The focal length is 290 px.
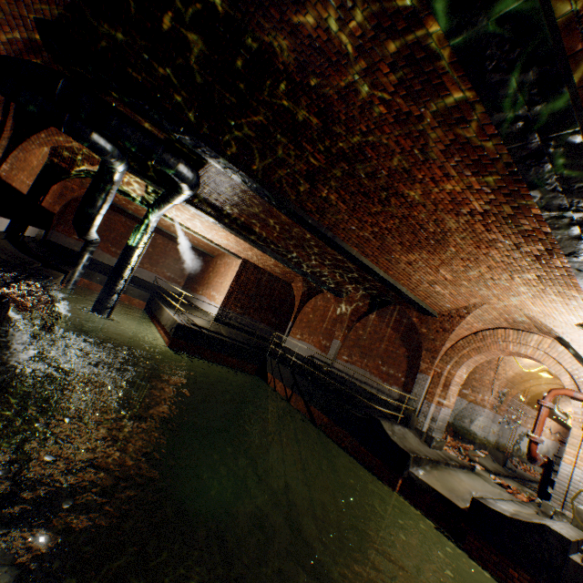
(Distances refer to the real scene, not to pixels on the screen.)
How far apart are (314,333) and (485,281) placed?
10766mm

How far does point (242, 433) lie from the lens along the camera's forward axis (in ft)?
48.0

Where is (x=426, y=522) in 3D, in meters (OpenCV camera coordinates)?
(3.31, 5.66, 7.14)

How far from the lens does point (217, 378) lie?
14523mm

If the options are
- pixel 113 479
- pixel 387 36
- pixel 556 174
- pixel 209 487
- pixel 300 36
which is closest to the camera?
pixel 387 36

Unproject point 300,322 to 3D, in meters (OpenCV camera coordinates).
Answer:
(0.55, 2.00, 18.58)

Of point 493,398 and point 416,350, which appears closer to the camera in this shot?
point 416,350

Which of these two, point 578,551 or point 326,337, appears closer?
point 578,551

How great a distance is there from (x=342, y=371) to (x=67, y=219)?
2101cm

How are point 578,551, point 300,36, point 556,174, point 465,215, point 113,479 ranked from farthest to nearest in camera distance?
point 113,479 > point 578,551 > point 465,215 > point 300,36 > point 556,174

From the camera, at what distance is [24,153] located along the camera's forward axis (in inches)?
327

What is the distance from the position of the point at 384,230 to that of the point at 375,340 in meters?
7.96

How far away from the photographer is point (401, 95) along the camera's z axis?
3.31 meters

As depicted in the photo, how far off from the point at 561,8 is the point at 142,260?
82.3ft

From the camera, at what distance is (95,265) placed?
21000 millimetres

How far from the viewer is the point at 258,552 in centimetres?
909

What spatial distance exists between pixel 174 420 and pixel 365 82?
1461cm

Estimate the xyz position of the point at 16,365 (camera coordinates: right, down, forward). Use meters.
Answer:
(-11.48, 3.10, 12.18)

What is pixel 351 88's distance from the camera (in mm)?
3631

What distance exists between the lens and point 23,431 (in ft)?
31.8

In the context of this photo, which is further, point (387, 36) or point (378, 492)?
point (378, 492)

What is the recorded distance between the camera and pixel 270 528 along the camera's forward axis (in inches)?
393

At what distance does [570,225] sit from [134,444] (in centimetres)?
1437
